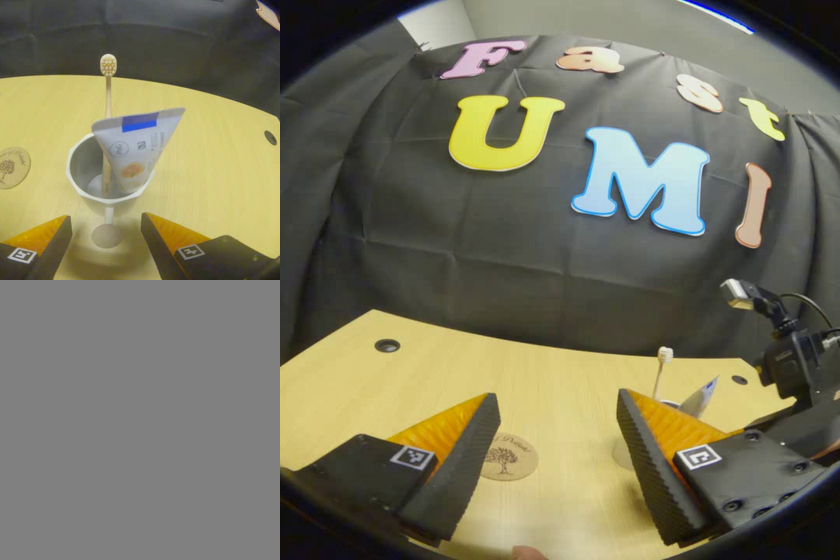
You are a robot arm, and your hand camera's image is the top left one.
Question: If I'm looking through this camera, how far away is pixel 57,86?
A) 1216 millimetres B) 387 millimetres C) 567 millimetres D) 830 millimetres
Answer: B

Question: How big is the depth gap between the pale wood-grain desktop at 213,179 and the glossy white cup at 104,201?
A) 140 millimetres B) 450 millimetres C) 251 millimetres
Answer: A

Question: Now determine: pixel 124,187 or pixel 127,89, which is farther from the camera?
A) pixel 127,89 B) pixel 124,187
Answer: A

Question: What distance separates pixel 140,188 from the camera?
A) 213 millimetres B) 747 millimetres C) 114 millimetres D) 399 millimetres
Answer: C

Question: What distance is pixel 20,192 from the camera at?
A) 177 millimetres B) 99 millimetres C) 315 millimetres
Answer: A

